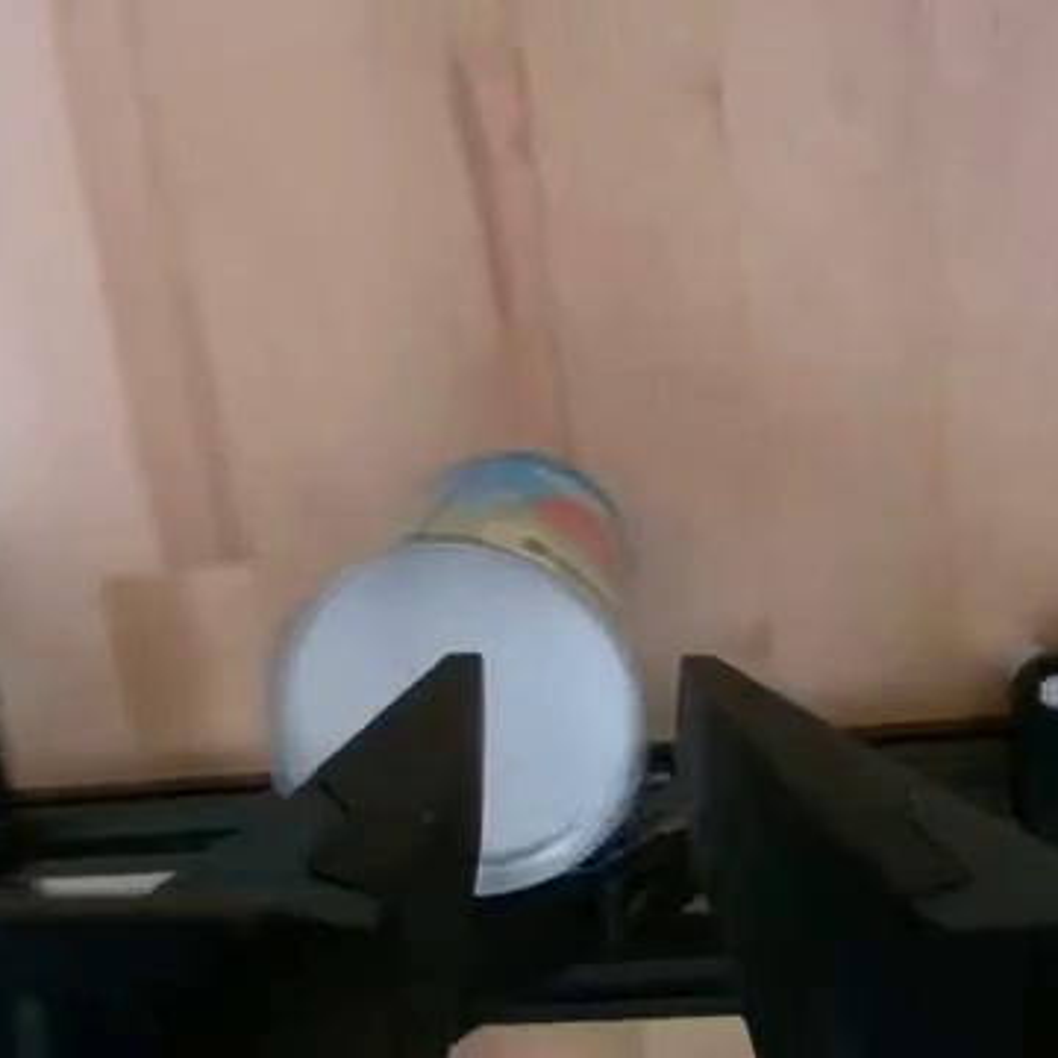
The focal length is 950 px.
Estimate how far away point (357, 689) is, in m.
0.170
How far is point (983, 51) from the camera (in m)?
0.222
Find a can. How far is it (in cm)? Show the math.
Position in the image: (495, 586)
Edges: (335, 580), (645, 742)
Apparent size = √((645 − 335)² + (742 − 580)²) = 350 px
Real size ≈ 6.2 cm
Depth = focal length × real size ÷ apparent size = 950 × 6.2 ÷ 350 = 16.8 cm
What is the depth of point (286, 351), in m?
0.260
